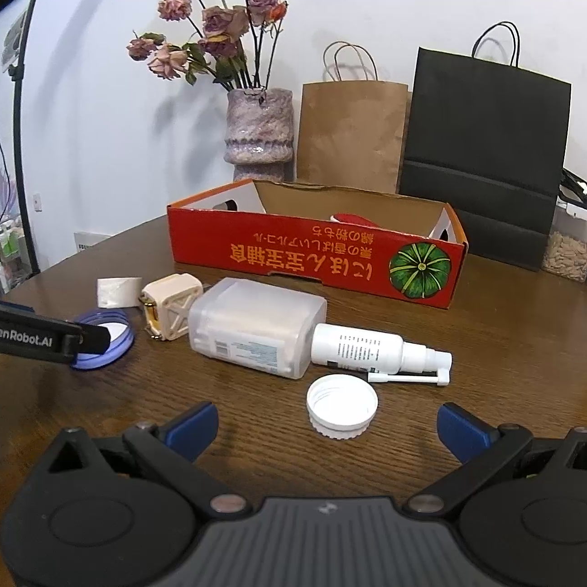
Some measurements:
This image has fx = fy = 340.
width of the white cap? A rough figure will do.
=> 4 cm
